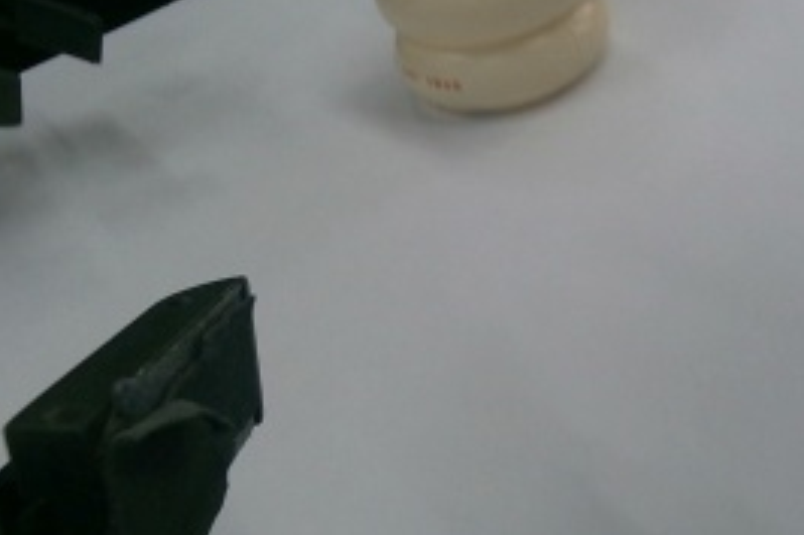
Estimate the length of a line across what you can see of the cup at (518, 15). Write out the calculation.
Real span ≈ 9.5 cm
Endpoints: (382, 15), (603, 15)
Span in pixels = 603 - 382 = 221 px
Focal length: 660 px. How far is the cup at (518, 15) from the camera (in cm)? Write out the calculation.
Distance = focal length * real span / span in pixels = 660 * 9.5 / 221 = 28.4 cm
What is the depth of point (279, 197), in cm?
29.1
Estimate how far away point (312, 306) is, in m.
0.240
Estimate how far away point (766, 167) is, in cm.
23.6
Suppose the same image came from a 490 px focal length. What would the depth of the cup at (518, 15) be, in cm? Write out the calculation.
Distance = focal length * real span / span in pixels = 490 * 9.5 / 221 = 21.1 cm
